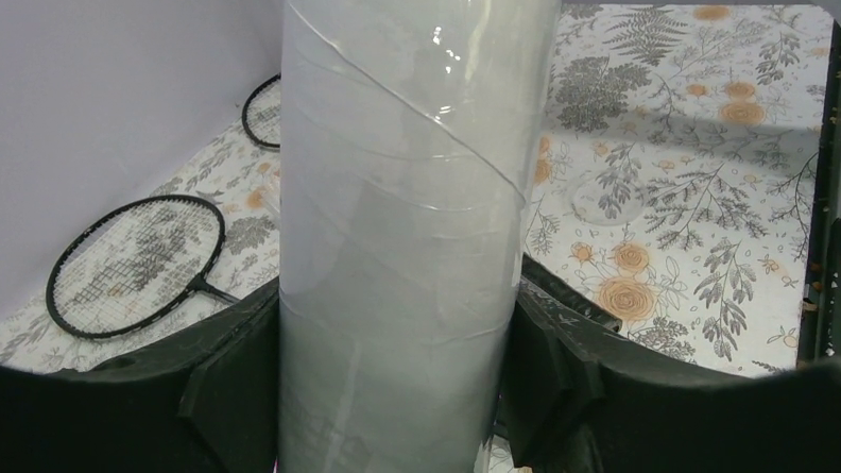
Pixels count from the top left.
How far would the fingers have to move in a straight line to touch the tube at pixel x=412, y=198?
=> 2.7 in
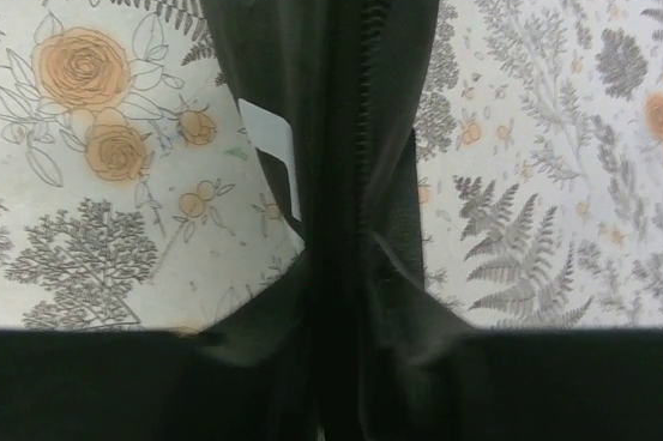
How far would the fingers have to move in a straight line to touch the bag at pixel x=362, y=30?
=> 2.9 in
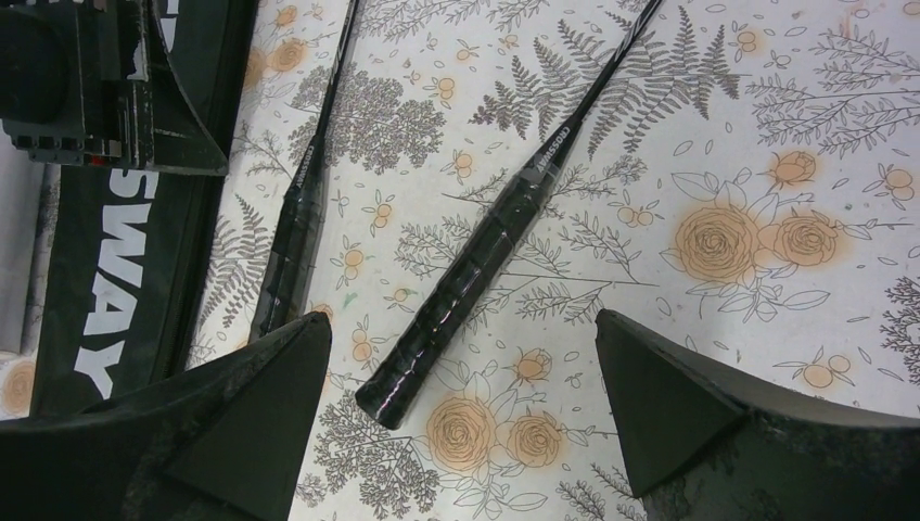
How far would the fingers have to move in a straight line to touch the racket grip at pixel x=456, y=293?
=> 4.1 in
